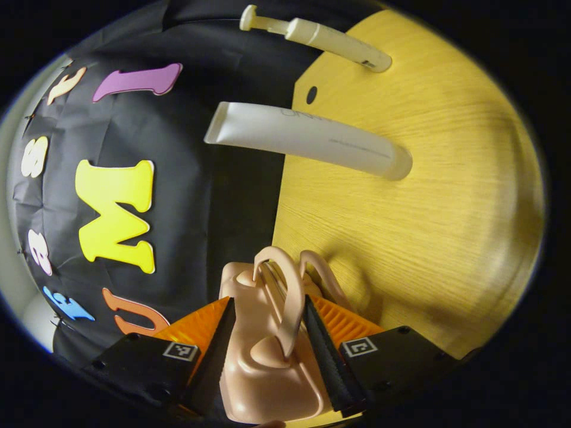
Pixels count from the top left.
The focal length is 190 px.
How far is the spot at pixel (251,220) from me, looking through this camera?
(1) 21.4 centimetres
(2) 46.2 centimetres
2
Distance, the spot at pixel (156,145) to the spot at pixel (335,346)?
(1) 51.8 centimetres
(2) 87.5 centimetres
1
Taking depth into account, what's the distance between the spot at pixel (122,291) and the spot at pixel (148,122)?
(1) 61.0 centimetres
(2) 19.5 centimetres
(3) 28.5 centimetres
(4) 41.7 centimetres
1
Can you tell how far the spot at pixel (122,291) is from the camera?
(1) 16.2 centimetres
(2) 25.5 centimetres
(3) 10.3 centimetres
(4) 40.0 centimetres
4
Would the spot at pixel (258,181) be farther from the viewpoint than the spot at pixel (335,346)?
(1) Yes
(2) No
1
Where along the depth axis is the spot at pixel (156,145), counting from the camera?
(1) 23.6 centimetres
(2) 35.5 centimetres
2
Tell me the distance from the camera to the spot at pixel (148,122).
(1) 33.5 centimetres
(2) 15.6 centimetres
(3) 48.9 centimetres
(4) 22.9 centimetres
1
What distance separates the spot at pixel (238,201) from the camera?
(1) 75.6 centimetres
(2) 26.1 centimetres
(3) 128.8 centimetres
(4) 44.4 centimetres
4
